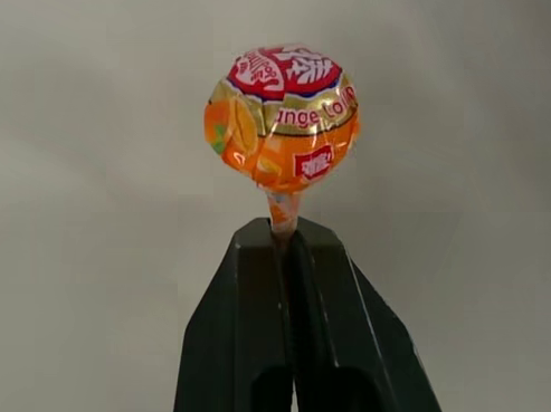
I need the width of the orange lollipop at pixel (x=281, y=118). No need to be exact.

Around 3 centimeters

